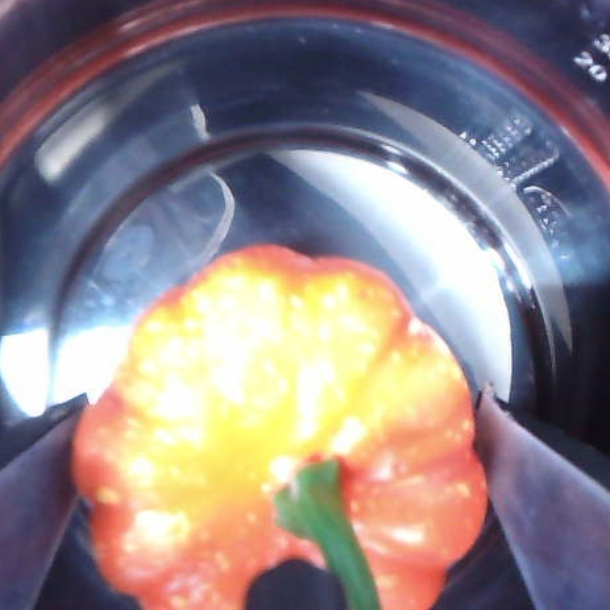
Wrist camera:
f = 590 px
(1) If one sentence says the shiny pot seen at column 592, row 241 is not left of centre and another says the shiny pot seen at column 592, row 241 is not right of centre, which sentence is correct, the second or the first?
Solution: the first
(2) Turning the camera which way, left or right, would fail to move the shiny pot seen at column 592, row 241 toward the centre of the frame?
Solution: left
